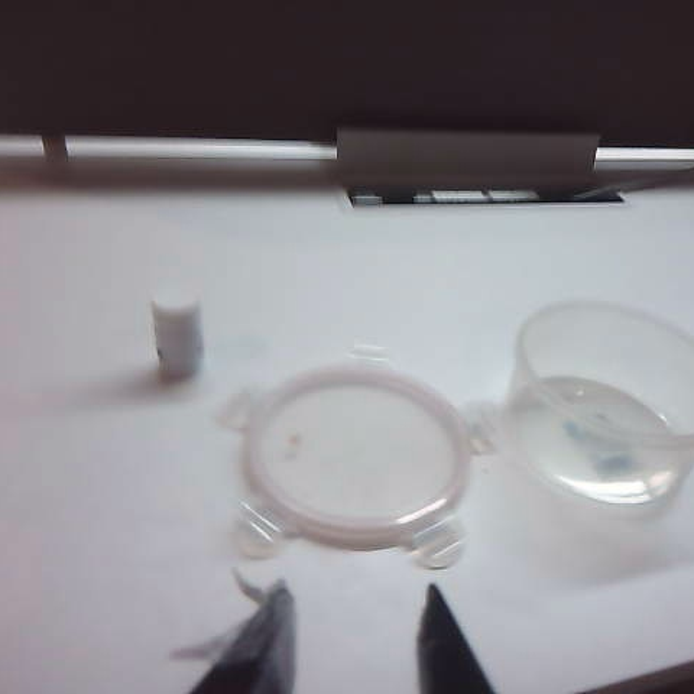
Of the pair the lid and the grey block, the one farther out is the grey block.
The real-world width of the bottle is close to 3 centimetres.
